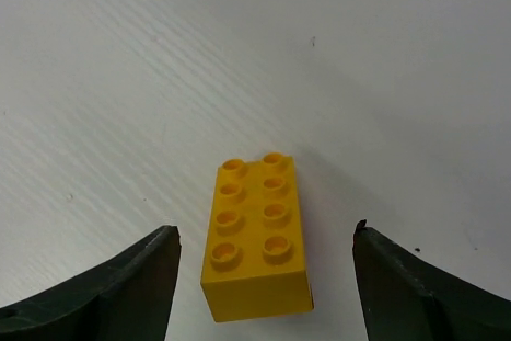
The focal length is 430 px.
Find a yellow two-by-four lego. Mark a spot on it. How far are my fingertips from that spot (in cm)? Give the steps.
Where the fingertips would meet: pixel (264, 235), depth ~ 14.9 cm
Yellow two-by-four lego: pixel (255, 242), depth ~ 13.6 cm
Forward = object depth - fingertip depth = 13.6 - 14.9 = -1.3 cm
Right of the fingertips ~ -0.3 cm
Down from the fingertips ~ 0.1 cm
Total distance = sqrt(forward**2 + right**2 + down**2) = sqrt((-1.3)**2 + (-0.3)**2 + 0.1**2) = 1.3 cm
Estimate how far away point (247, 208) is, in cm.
14.9
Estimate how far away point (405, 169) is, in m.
0.182
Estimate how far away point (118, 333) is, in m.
0.093
